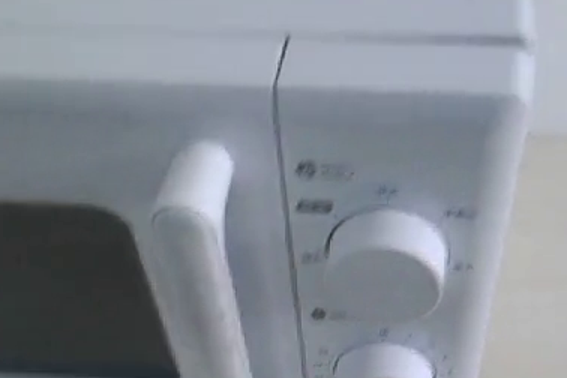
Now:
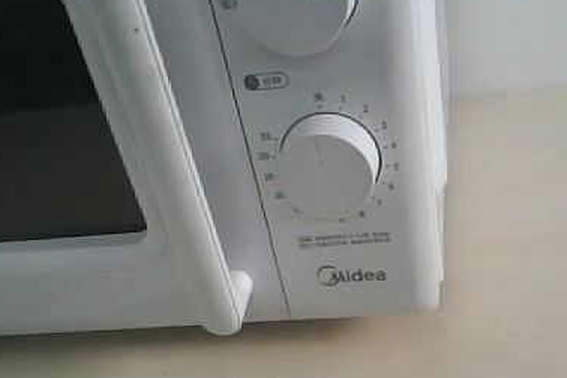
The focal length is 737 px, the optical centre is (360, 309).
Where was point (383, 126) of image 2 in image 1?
[443, 358]
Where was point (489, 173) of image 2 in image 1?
[502, 267]
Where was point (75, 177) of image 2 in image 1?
[114, 346]
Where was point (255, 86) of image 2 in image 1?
[321, 316]
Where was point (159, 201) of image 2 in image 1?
out of view
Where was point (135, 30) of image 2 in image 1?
[220, 312]
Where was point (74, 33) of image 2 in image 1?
[136, 253]
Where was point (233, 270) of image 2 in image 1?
out of view
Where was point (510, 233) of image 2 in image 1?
[524, 356]
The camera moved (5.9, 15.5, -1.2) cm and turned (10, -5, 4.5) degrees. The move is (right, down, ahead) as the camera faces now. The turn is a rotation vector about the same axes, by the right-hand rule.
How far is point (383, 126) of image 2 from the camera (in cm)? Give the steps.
Match in image 1: (443, 358)
Lens distortion: small
Without the rotation = (443, 358) rotated by (-10, 5, -4.5) degrees = (521, 482)
Parallax in y = 482 − 126 = 356 px
Pixels from centre = 482 − 309 = 173 px
Depth = (focal length × move down − pixels from centre × move ahead) / parallax = (737 × 15.5 − 173 × (-1.2)) / 356 = (11423.5 − (-207.6)) / 356 = 11631.1 / 356 = 32.7 cm
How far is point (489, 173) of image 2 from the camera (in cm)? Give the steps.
Match in image 1: (502, 267)
Lens distortion: small
Without the rotation = (502, 267) rotated by (-10, 5, -4.5) degrees = (572, 383)
Parallax in y = 383 − 173 = 210 px
Pixels from centre = 383 − 309 = 74 px
Depth = (focal length × move down − pixels from centre × move ahead) / parallax = (737 × 15.5 − 74 × (-1.2)) / 210 = (11423.5 − (-88.8)) / 210 = 11512.3 / 210 = 54.8 cm
